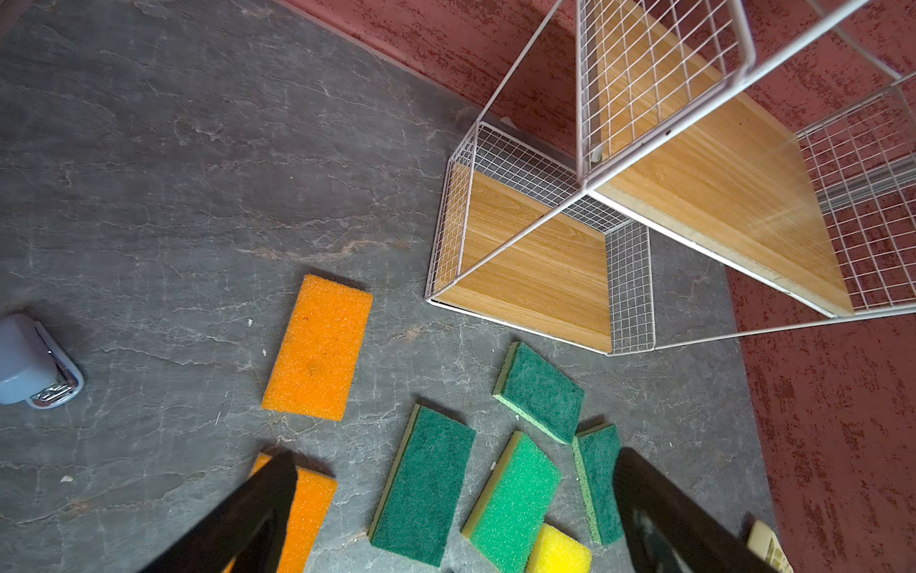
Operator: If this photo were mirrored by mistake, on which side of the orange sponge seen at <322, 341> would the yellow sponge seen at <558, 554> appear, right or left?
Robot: left
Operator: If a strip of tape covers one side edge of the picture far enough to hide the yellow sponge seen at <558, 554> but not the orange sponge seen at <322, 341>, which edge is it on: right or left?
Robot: right
